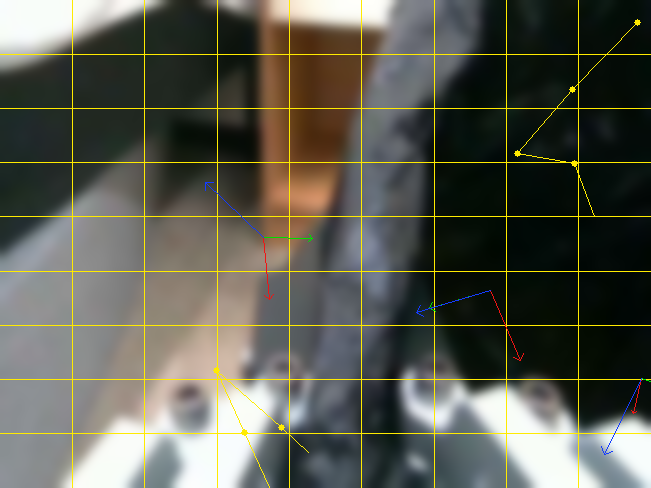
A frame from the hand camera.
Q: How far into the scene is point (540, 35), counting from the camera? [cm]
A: It's roughly 15.1cm from the lens.
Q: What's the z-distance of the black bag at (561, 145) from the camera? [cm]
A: The depth is 18.2cm.
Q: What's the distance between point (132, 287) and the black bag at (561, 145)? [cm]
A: About 59.1cm, straight-line.
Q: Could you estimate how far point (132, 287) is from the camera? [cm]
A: About 64.7cm.
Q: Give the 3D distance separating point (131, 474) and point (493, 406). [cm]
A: Close to 6.3cm.
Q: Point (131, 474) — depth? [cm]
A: Around 7.6cm.
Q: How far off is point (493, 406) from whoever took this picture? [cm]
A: I'd estimate 8.5cm.
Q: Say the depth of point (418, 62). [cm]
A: It's 11.4cm away.
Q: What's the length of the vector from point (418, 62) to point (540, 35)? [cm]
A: It's about 6.0cm.
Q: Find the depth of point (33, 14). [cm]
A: 29.6cm.
